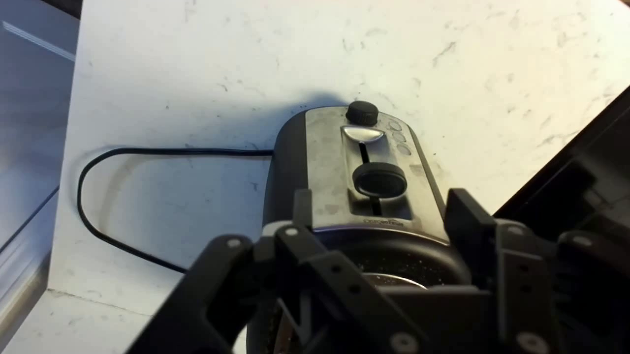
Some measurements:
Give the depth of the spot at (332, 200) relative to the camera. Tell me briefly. The depth of the spot at (332, 200) is 23.7 cm.
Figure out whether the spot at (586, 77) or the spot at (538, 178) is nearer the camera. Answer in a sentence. Weighing the spot at (538, 178) against the spot at (586, 77) for camera distance, the nearer is the spot at (586, 77).
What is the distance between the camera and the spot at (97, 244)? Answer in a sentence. The photo places the spot at (97, 244) at a depth of 46.8 cm.
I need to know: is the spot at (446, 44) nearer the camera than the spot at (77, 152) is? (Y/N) Y
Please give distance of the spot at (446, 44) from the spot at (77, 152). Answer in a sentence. The spot at (77, 152) lies at a distance from the spot at (446, 44) of about 39.1 cm.
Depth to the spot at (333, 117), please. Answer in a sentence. From the lens, the spot at (333, 117) is about 32.7 cm away.
